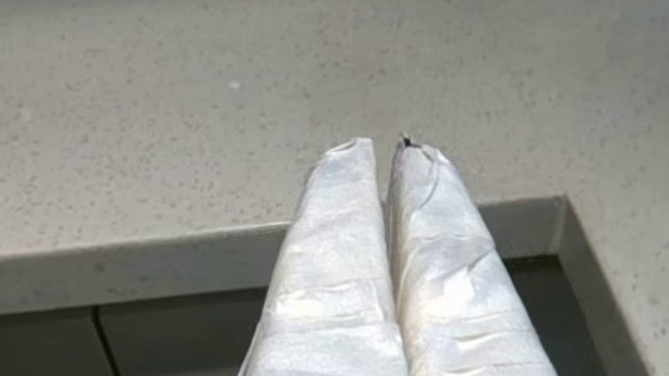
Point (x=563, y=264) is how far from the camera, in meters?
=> It's about 0.370 m away.
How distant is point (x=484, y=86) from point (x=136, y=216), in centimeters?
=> Just about 18.7 cm.
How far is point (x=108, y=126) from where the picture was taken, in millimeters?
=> About 409 mm.
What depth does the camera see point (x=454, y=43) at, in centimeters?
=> Roughly 44.7 cm.
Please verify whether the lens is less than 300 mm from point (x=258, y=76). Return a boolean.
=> False
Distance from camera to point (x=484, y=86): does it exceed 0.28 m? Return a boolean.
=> True
